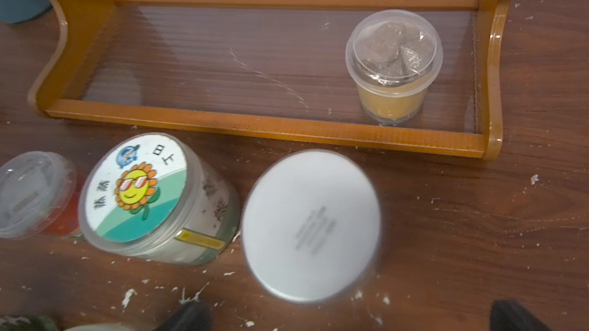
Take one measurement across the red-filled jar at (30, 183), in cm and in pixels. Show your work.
Actual size ≈ 7.1 cm
Edges: (30, 151), (30, 235)
Apparent size = 235 - 151 = 84 px
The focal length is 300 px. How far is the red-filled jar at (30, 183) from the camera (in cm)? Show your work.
Distance = focal length × actual size / apparent size = 300 × 7.1 / 84 = 25.4 cm
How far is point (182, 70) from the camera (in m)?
0.390
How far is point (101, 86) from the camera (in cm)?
39.2
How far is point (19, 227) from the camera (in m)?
0.244
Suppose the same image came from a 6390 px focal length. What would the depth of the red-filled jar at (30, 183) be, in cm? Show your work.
Distance = focal length × actual size / apparent size = 6390 × 7.1 / 84 = 540.1 cm
